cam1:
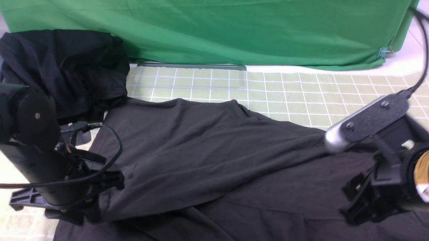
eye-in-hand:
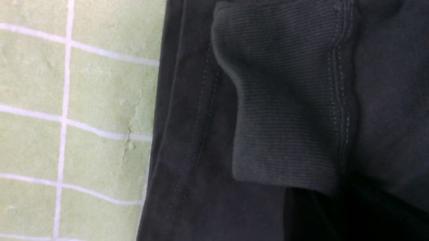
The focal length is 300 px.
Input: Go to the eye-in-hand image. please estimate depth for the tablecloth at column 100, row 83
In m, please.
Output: 0.148 m.
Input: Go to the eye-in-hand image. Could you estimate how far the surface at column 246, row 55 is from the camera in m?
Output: 0.111 m.
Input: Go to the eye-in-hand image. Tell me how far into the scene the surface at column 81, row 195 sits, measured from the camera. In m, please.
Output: 0.171 m.
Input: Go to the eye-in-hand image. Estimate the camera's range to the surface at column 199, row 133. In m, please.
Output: 0.147 m.
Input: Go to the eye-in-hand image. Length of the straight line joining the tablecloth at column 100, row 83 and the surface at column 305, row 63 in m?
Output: 0.097 m.
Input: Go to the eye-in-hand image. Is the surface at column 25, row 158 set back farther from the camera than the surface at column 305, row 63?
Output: Yes.
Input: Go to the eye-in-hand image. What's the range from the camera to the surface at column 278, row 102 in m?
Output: 0.105 m.
